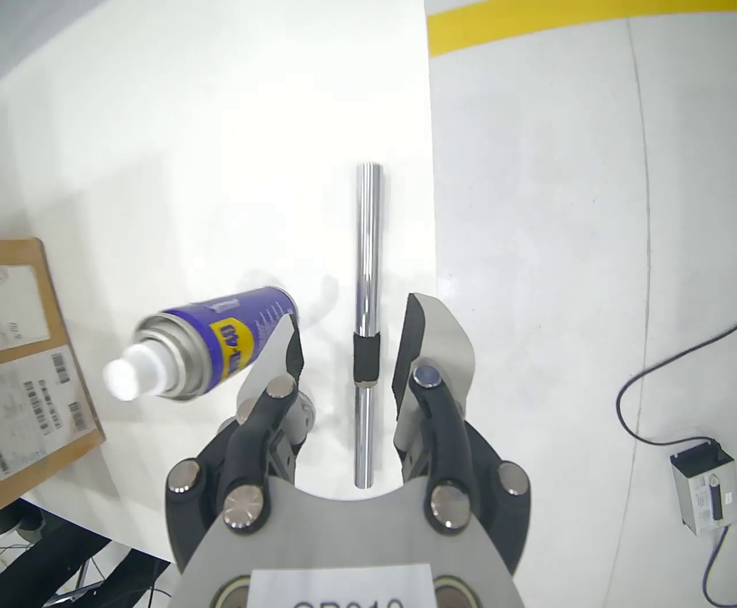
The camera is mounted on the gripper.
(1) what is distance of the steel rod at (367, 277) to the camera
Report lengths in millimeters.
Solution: 171 millimeters
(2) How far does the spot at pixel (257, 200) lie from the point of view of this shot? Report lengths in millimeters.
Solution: 190 millimeters
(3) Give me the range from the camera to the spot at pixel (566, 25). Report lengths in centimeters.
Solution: 55.0 centimeters
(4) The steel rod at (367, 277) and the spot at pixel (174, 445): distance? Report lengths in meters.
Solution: 0.262 meters
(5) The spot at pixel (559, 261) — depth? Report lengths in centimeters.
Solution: 65.5 centimeters
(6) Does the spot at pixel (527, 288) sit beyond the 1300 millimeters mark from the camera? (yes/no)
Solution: No
